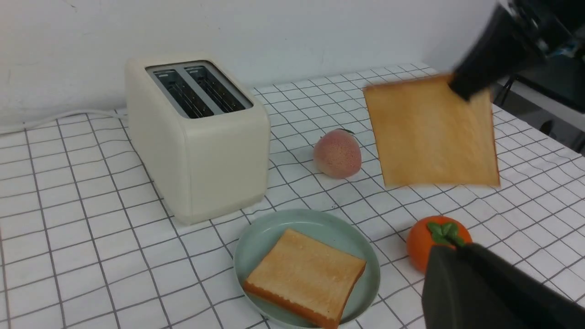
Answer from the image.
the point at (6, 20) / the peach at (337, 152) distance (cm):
54
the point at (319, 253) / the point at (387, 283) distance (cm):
10
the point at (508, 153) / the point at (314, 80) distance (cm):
45
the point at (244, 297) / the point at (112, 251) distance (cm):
18
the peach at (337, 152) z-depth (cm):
64
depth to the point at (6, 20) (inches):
24
